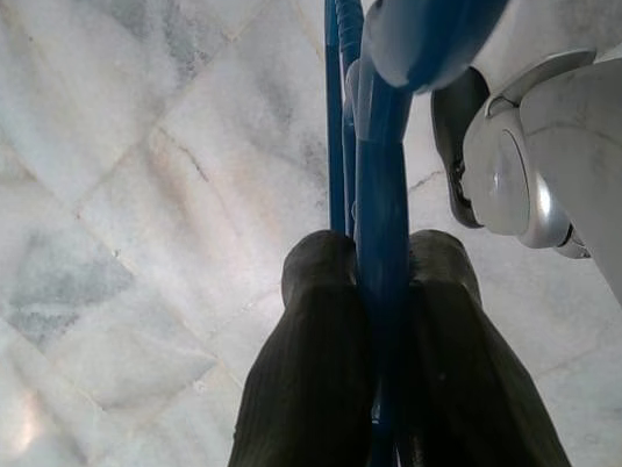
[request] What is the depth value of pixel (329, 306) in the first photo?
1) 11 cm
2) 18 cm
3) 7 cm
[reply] 3) 7 cm
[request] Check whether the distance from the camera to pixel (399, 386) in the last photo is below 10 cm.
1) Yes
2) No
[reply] 1) Yes
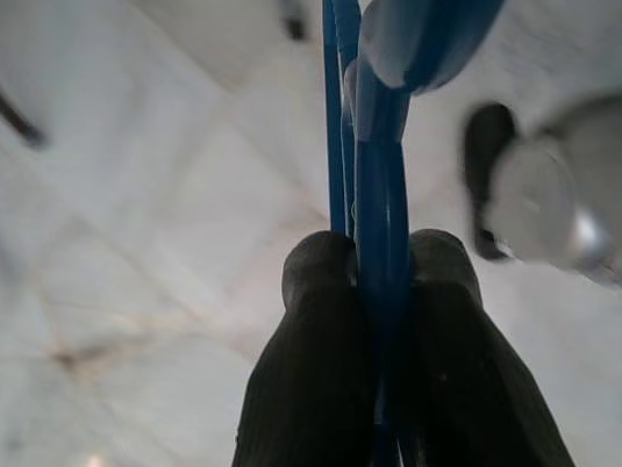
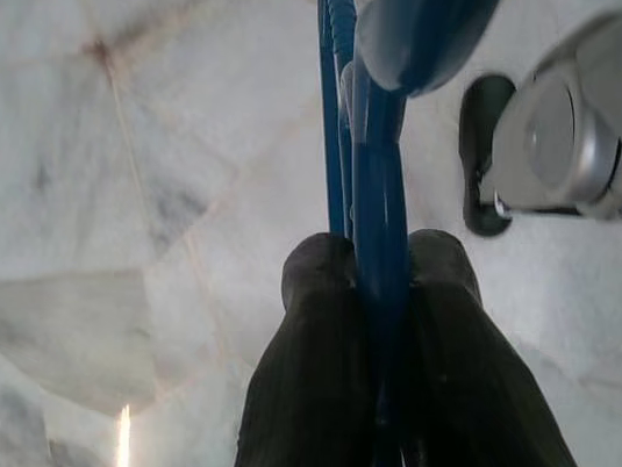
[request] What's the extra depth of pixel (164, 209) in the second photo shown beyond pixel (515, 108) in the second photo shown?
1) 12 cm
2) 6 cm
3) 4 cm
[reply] 1) 12 cm
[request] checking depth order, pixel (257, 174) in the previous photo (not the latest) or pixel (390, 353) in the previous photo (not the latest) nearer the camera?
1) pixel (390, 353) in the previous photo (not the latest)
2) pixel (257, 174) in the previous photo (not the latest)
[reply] 1) pixel (390, 353) in the previous photo (not the latest)
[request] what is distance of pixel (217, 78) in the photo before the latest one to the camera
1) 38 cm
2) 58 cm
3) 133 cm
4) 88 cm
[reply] 2) 58 cm
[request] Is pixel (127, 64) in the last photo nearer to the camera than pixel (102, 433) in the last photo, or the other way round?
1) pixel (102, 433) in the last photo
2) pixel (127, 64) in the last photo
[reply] 2) pixel (127, 64) in the last photo
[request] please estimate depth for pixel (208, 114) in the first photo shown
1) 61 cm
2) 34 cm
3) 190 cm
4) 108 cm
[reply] 1) 61 cm
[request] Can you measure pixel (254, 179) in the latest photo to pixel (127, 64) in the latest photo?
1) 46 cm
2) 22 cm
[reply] 2) 22 cm
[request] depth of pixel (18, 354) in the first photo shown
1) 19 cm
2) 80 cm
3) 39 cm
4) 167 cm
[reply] 2) 80 cm
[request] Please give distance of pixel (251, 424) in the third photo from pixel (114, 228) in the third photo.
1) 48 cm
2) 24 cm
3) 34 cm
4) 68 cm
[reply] 4) 68 cm
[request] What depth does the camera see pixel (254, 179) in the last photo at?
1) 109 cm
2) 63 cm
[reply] 2) 63 cm
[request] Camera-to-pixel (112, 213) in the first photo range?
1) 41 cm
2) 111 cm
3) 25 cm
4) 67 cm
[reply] 4) 67 cm
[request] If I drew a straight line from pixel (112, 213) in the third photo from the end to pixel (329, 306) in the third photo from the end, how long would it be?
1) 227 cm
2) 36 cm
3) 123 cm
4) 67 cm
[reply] 4) 67 cm
